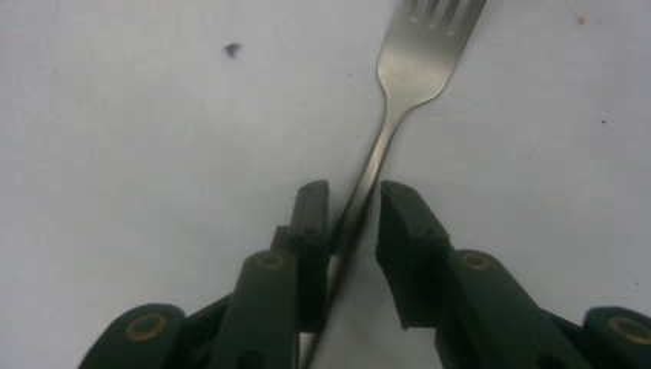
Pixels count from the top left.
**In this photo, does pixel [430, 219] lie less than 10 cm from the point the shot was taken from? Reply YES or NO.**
YES

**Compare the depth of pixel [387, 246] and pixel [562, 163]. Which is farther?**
pixel [562, 163]

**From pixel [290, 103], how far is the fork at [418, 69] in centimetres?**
4.3 cm

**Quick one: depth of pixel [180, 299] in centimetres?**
12.1 cm

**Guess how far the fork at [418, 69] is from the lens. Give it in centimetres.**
10.6 cm

